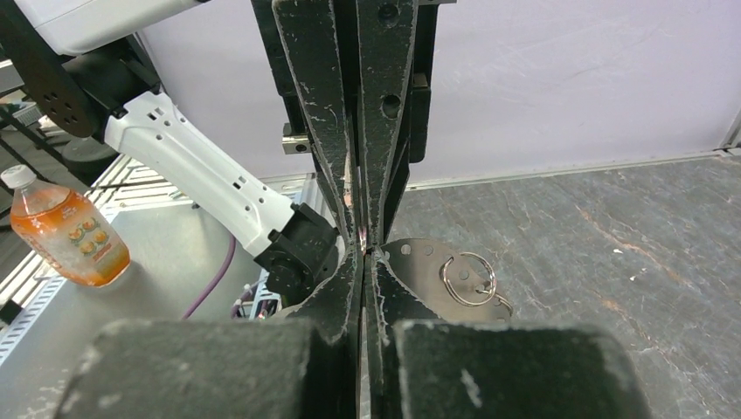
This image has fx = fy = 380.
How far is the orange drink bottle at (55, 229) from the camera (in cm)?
51.9
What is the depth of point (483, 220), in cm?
59.6
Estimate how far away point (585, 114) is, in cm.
67.3
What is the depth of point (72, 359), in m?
0.498
